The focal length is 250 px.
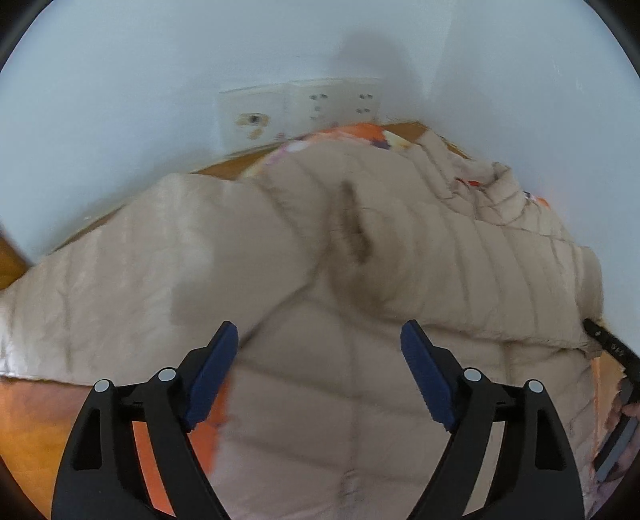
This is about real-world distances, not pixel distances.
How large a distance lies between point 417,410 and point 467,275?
0.395 feet

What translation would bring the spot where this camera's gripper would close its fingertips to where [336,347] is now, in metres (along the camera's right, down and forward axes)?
(0.012, 0.016, 0.016)

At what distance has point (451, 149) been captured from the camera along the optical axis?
1.277 feet

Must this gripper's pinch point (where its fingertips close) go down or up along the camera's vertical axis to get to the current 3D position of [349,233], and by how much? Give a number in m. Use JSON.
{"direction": "up", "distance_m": 0.058}

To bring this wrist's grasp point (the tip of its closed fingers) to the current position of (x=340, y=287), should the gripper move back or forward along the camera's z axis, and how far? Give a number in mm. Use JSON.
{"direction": "forward", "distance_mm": 38}

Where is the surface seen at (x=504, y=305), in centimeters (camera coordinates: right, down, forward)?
(17.7, 3.8, 18.1)

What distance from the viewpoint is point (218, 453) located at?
4.09 inches

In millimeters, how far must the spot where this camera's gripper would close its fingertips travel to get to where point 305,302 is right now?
30

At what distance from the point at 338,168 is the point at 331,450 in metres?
0.219

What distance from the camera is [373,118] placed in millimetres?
355

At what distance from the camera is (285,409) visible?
12.4 centimetres

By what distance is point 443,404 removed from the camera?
0.210ft

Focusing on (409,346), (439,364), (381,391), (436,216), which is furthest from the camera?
(436,216)

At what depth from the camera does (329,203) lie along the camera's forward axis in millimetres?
201

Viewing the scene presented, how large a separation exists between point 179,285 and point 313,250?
0.318ft

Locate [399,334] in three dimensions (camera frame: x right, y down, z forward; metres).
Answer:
(0.057, 0.048, 0.158)

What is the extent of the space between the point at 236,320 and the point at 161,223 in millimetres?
93

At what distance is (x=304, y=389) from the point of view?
0.431 ft

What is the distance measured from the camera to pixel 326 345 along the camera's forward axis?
0.479 feet

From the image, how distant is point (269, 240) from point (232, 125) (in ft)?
0.590

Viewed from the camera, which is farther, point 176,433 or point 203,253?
point 203,253

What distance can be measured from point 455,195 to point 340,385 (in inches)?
9.24

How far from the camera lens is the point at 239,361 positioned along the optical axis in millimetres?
134

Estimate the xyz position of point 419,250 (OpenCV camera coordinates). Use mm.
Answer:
(77, -11, 175)

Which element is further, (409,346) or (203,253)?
(203,253)

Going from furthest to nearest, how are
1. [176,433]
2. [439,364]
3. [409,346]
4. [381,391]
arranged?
[381,391]
[409,346]
[439,364]
[176,433]

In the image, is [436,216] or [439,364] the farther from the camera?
[436,216]
